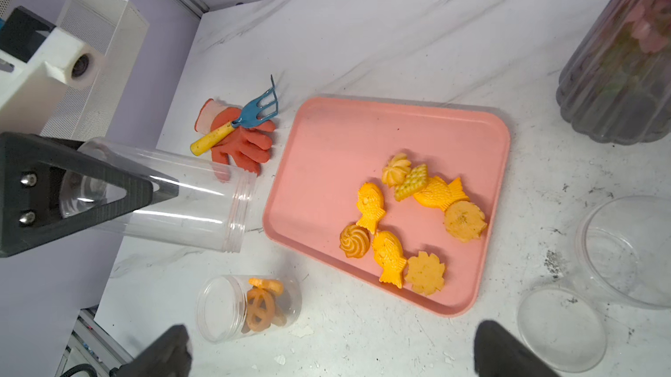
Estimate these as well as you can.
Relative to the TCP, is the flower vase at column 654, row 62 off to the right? Yes
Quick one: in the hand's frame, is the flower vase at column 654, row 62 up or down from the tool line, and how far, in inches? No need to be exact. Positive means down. -2
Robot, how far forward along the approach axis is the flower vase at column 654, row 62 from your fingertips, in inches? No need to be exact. 6
